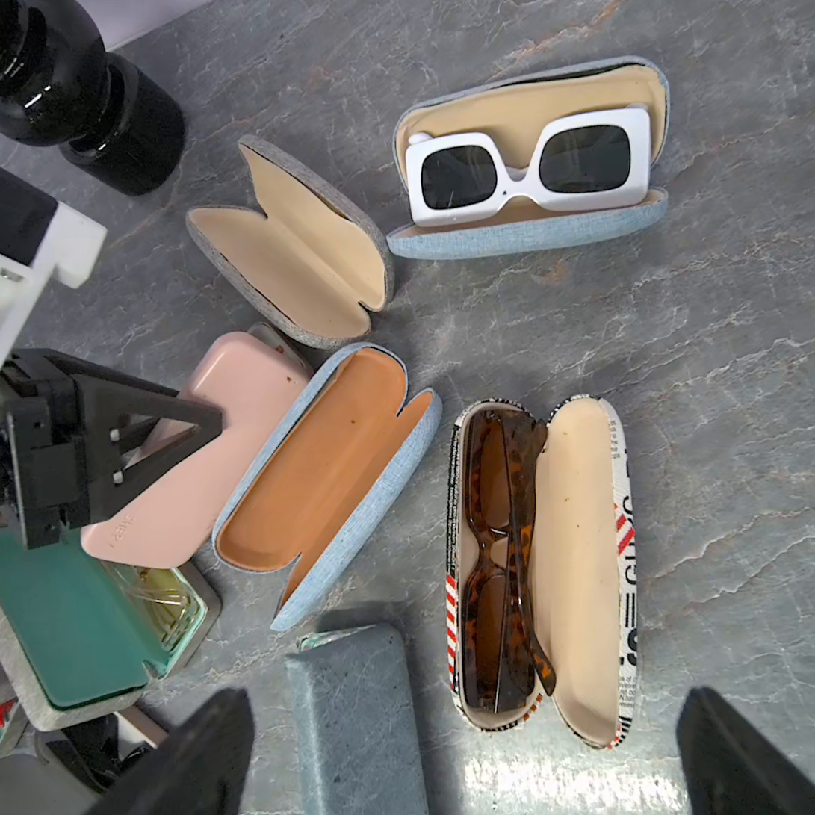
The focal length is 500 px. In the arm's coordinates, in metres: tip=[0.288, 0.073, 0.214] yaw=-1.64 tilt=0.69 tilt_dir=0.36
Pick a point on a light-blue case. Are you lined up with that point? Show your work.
Light-blue case: pixel (522, 231)
Going straight down, the gripper lands at: (571, 597)
Offset right in the picture ≈ -0.018 m
Offset up in the picture ≈ 0.174 m
Picture right, in the arm's axes = (cos(yaw), sin(yaw)) = (cos(-1.64), sin(-1.64)) = (-0.069, -0.998)
Picture up, in the arm's axes = (-sin(yaw), cos(yaw)) = (0.998, -0.069)
Move = offset right × picture right + offset up × picture up = -0.018 × (-0.069, -0.998) + 0.174 × (0.998, -0.069) = (0.175, 0.006) m
New position = tip + move = (0.288, 0.073) + (0.175, 0.006) = (0.463, 0.079) m
Distance to move = √(0.175² + 0.006²) = 0.175 m
Lined up (within 0.02 m)? 0.175 ≥ 0.02, so no
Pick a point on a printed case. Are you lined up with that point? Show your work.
Printed case: pixel (583, 559)
Going straight down, the gripper lands at: (571, 597)
Offset right in the picture ≈ 0.007 m
Offset up in the picture ≈ 0.018 m
Picture right, in the arm's axes = (cos(yaw), sin(yaw)) = (cos(-1.64), sin(-1.64)) = (-0.069, -0.998)
Picture up, in the arm's axes = (-sin(yaw), cos(yaw)) = (0.998, -0.069)
Move = offset right × picture right + offset up × picture up = 0.007 × (-0.069, -0.998) + 0.018 × (0.998, -0.069) = (0.017, -0.008) m
New position = tip + move = (0.288, 0.073) + (0.017, -0.008) = (0.305, 0.065) m
Distance to move = √(0.017² + (-0.008)²) = 0.019 m
Lined up (within 0.02 m)? 0.019 < 0.02, so yes
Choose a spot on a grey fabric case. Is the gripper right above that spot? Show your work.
Grey fabric case: pixel (299, 239)
Going straight down, the gripper lands at: (571, 597)
Offset right in the picture ≈ -0.193 m
Offset up in the picture ≈ 0.224 m
Picture right, in the arm's axes = (cos(yaw), sin(yaw)) = (cos(-1.64), sin(-1.64)) = (-0.069, -0.998)
Picture up, in the arm's axes = (-sin(yaw), cos(yaw)) = (0.998, -0.069)
Move = offset right × picture right + offset up × picture up = -0.193 × (-0.069, -0.998) + 0.224 × (0.998, -0.069) = (0.237, 0.177) m
New position = tip + move = (0.288, 0.073) + (0.237, 0.177) = (0.525, 0.250) m
Distance to move = √(0.237² + 0.177²) = 0.296 m
Lined up (within 0.02 m)? 0.296 ≥ 0.02, so no
